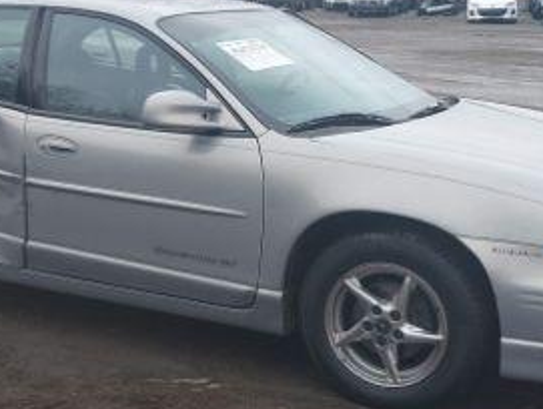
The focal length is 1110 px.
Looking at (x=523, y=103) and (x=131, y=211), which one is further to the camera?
(x=523, y=103)

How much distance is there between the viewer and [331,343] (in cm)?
418

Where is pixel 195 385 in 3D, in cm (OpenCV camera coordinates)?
(-30, 71, 434)

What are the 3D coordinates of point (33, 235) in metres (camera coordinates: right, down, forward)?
(-1.04, 0.14, 4.81)

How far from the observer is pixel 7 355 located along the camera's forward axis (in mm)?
4641

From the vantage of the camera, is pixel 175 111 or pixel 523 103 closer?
pixel 175 111

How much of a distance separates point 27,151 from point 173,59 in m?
0.77

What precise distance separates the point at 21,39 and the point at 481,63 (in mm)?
16445

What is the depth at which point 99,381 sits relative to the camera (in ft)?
14.3

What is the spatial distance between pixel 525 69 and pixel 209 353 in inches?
615

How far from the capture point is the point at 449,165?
13.3ft

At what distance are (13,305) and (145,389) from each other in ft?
4.33

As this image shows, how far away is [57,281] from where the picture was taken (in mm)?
4806

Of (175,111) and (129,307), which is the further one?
(129,307)

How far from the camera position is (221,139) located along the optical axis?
4.36m

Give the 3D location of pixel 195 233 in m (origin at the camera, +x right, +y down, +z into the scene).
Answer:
(-0.30, 0.12, 4.41)

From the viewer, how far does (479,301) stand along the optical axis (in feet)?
12.8

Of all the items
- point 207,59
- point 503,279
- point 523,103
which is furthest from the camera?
point 523,103

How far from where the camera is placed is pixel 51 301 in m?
5.39

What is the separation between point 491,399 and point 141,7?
7.42ft

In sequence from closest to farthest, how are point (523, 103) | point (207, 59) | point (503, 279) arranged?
point (503, 279)
point (207, 59)
point (523, 103)

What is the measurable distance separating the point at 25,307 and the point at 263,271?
5.11ft

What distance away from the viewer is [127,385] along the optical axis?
4.32 meters
